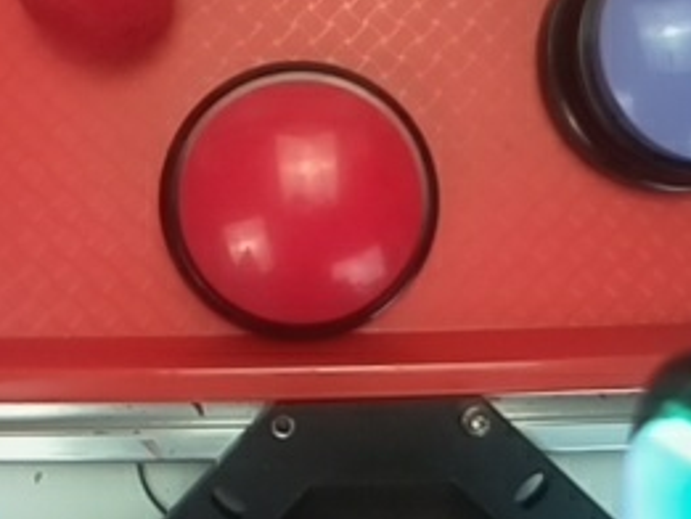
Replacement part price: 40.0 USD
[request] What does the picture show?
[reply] A close view from above of a shiny, round red button with a dark rim on a textured red surface, with part of a similar blue one at the right and a black gripper part at the bottom.
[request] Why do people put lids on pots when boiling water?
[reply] A lid traps heat and steam, so the water boils sooner.
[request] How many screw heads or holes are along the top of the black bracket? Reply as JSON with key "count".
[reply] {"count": 2}
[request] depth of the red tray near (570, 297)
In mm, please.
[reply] Around 295mm
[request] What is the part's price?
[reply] 40.0 USD
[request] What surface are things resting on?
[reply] They are on a red, textured surface, like a tray, with a raised edge.
